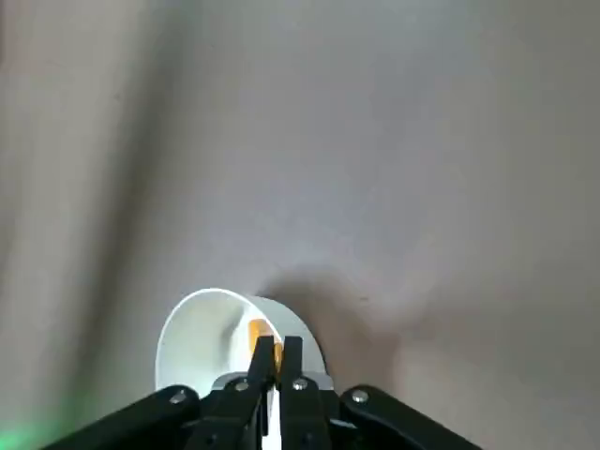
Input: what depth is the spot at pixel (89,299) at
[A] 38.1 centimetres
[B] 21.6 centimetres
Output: [A] 38.1 centimetres
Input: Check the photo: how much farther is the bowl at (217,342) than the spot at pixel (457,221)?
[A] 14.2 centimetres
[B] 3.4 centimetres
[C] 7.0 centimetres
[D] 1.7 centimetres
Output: [C] 7.0 centimetres
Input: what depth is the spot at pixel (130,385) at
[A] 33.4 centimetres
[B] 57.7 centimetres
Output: [A] 33.4 centimetres
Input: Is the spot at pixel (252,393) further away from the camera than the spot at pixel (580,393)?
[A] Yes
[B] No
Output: [B] No
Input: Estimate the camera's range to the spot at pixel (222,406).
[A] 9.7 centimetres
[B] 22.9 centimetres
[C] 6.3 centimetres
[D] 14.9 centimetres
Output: [A] 9.7 centimetres
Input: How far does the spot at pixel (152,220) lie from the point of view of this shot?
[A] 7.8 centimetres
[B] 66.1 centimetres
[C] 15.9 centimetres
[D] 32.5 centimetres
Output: [D] 32.5 centimetres
